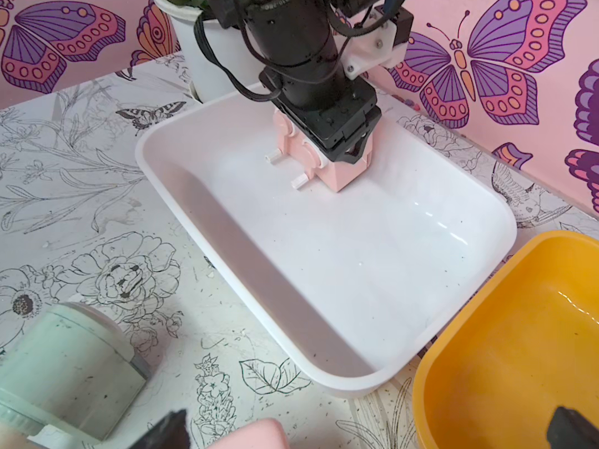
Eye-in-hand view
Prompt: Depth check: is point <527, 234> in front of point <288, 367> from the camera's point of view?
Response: no

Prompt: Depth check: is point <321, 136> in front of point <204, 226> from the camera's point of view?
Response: yes

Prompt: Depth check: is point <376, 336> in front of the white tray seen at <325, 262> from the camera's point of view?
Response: yes

